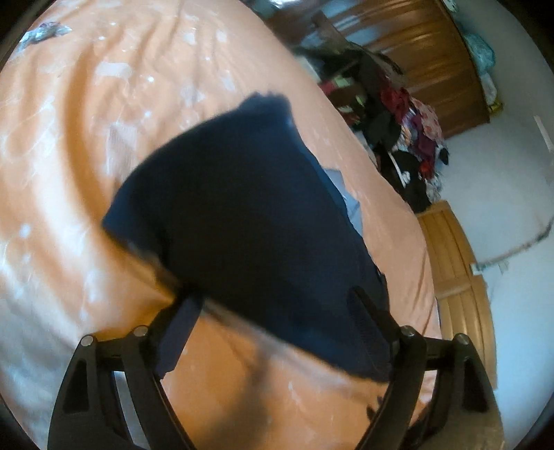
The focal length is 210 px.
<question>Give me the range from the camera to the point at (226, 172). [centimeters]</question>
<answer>It's 16.8 cm away.</answer>
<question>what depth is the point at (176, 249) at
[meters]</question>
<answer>Around 0.127 m.</answer>
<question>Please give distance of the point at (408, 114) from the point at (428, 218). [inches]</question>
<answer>33.4 in</answer>
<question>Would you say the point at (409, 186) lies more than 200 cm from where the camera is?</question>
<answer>No</answer>
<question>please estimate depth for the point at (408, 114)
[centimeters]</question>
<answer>The camera is 127.4 cm from the point at (408, 114).</answer>
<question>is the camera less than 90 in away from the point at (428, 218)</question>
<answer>Yes</answer>
